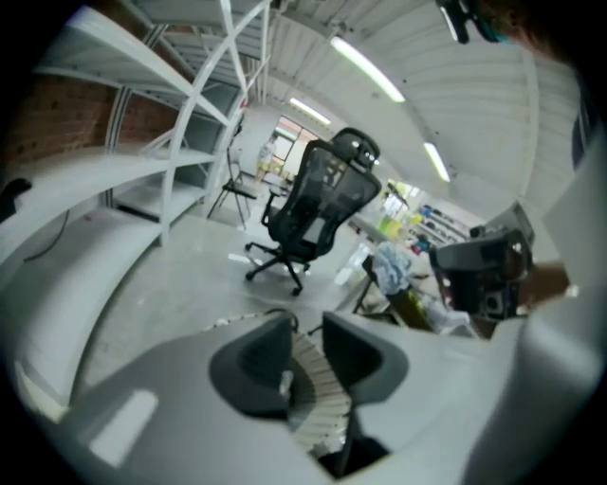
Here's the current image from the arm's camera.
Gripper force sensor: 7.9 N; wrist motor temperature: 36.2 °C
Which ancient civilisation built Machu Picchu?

The Inca

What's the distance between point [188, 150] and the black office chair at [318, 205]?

around 149.2 cm

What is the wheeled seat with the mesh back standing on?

It is standing on the pale grey floor.

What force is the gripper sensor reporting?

The gripper force sensor reports 7.9 N.

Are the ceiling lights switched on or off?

Switched on

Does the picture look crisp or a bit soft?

A bit soft and blurry

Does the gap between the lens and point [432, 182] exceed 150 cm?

yes

